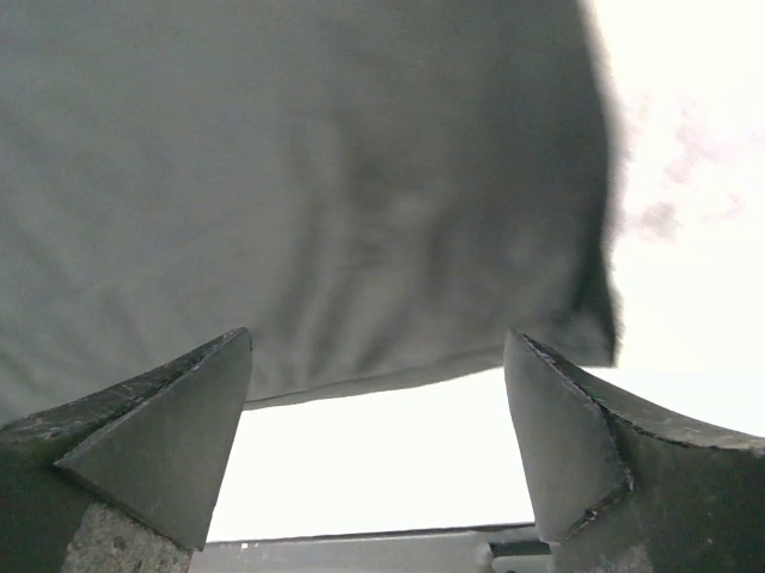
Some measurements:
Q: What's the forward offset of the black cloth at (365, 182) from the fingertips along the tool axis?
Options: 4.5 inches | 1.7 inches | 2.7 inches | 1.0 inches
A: 2.7 inches
